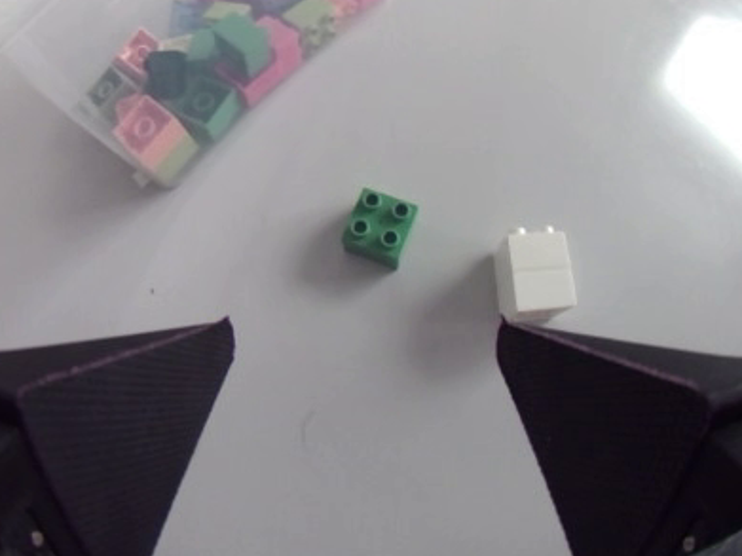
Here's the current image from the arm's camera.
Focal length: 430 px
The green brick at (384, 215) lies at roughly 22.1 centimetres from the camera.
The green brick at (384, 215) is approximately 3.1 centimetres in width.
